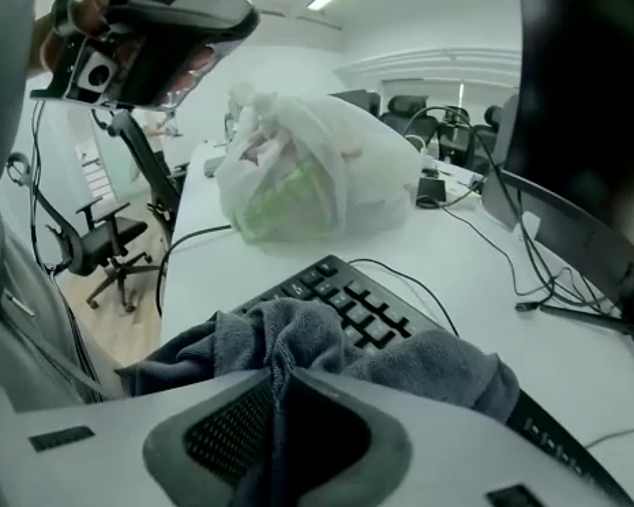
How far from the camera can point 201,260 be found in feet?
0.797

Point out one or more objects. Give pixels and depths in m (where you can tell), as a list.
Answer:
- keyboard (361,303): 0.166 m
- cloth (402,359)

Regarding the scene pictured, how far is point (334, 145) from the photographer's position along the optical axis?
21.7cm

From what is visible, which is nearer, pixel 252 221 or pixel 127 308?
pixel 252 221

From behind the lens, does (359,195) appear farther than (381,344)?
Yes

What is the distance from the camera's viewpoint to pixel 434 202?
15.98 inches

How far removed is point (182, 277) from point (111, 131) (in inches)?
24.75

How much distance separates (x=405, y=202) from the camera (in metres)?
0.332

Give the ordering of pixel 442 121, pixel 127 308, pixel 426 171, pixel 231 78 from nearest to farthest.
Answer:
pixel 426 171, pixel 127 308, pixel 442 121, pixel 231 78

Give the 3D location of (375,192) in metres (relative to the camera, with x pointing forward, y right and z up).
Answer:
(0.265, 0.077, 0.079)

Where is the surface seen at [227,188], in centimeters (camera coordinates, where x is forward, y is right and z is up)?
(22.6, -10.5, 7.9)

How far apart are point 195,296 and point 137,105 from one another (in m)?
0.193

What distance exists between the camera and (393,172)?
26.5cm

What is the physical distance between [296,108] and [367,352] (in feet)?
0.810

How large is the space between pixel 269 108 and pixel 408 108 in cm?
171.9

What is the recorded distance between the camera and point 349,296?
17.2 cm

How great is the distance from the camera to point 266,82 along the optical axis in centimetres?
328.7

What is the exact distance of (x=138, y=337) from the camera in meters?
0.819
